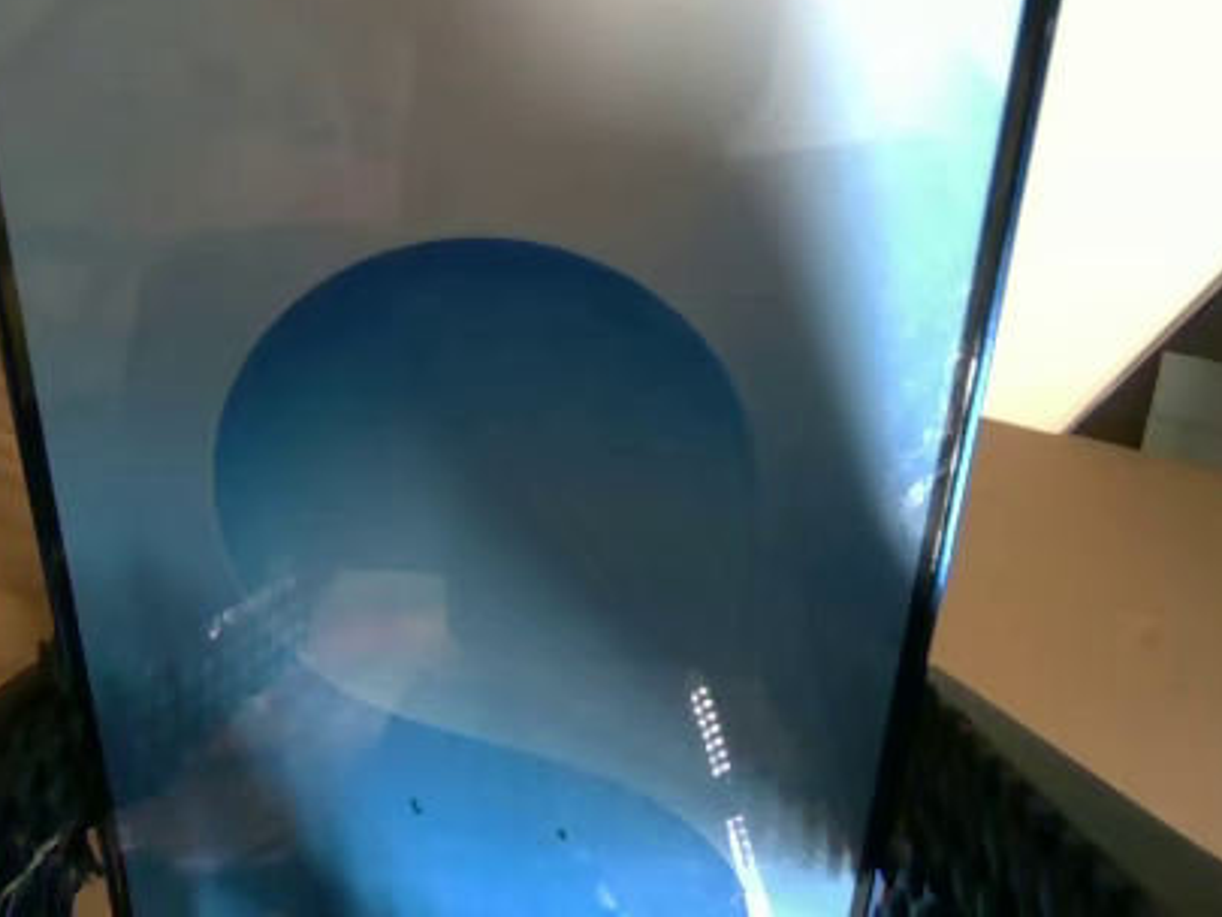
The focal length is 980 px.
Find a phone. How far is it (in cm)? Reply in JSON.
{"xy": [499, 134], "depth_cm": 6.6}
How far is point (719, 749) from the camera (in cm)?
8.3
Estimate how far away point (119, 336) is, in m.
0.071
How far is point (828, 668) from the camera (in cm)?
8.0
